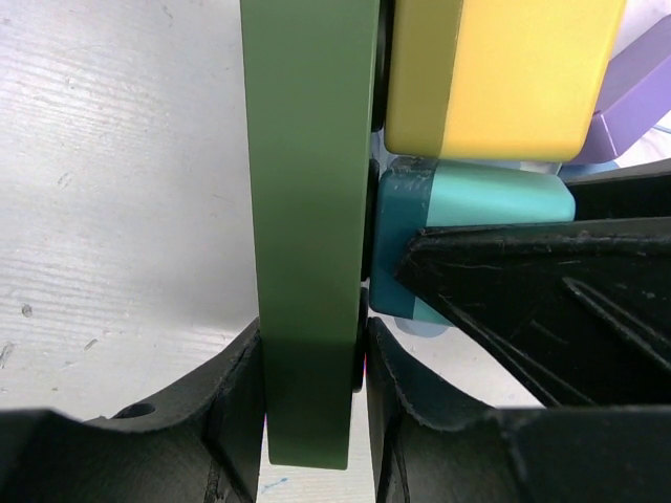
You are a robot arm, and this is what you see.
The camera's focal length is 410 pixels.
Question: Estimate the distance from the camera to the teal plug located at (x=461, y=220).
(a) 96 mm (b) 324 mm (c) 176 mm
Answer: a

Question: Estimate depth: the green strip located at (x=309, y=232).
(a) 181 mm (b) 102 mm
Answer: b

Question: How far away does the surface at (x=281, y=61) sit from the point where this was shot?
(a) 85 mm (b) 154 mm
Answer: a

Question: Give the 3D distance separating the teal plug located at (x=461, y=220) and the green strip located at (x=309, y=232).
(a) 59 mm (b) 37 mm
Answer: b

